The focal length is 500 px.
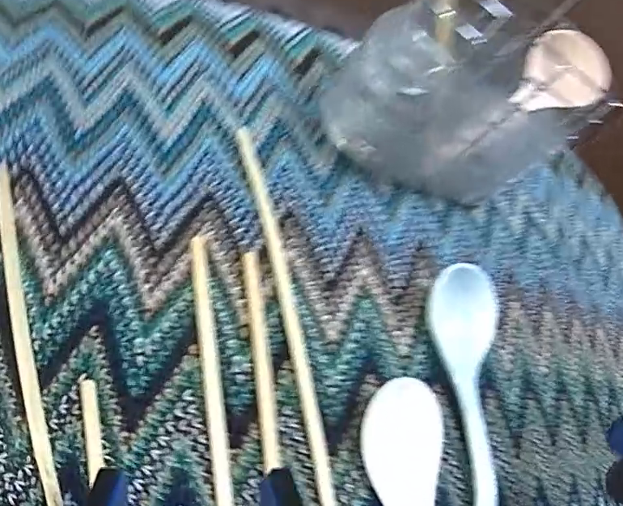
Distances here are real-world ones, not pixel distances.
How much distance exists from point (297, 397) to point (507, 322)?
164mm

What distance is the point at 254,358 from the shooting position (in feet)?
0.660

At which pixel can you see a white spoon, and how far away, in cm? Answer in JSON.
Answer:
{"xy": [405, 463], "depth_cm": 20.2}

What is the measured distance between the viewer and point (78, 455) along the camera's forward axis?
150mm

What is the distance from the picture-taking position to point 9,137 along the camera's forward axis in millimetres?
189

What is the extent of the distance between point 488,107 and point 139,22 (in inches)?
8.23

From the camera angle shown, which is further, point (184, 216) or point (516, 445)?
point (516, 445)

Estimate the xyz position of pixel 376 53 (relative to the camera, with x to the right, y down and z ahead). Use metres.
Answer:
(0.039, -0.106, 0.250)

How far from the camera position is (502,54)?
22.7cm

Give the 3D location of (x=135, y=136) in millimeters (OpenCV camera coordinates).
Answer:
(-83, -60, 229)

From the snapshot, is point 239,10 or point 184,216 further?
point 239,10

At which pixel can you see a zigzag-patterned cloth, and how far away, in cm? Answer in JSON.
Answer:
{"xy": [122, 131], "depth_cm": 22.7}

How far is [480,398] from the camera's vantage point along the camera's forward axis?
0.843 feet

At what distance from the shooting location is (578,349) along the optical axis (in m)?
0.335

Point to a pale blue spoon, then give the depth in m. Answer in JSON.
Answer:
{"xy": [470, 358], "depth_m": 0.254}

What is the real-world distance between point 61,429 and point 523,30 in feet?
0.953

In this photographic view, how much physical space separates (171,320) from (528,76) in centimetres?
21.8

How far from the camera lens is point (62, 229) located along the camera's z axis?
0.187 metres

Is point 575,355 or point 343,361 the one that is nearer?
point 343,361

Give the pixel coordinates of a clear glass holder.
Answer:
(454, 107)

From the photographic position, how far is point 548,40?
0.754ft
